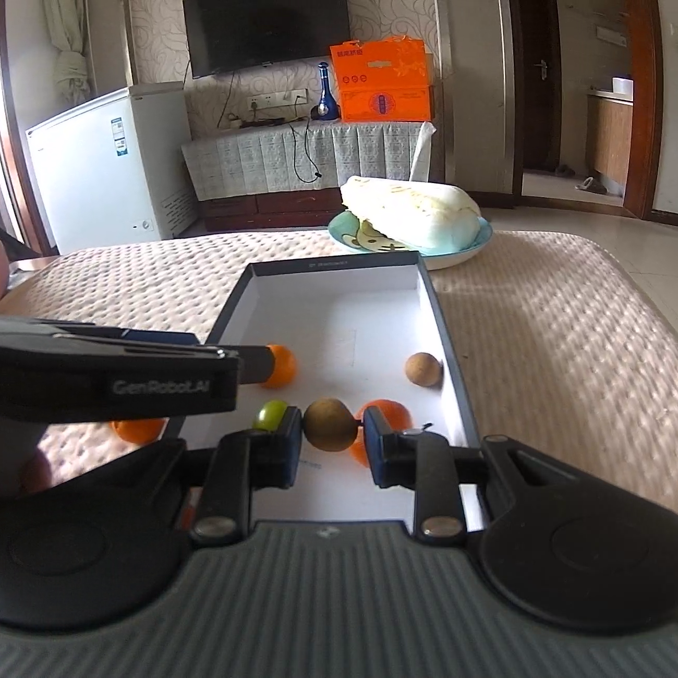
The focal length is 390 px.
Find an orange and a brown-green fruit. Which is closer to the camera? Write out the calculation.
Orange: at (285, 370), depth ≈ 26.9 cm
Brown-green fruit: at (330, 429), depth ≈ 12.8 cm
Compare the depths: 12.8 < 26.9
Closer: brown-green fruit
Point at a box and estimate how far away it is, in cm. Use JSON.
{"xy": [351, 316], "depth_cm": 35.0}
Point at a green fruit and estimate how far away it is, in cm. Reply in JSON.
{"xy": [267, 415], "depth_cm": 22.7}
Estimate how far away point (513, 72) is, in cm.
151.9
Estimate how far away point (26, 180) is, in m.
1.676
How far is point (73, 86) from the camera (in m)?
1.747
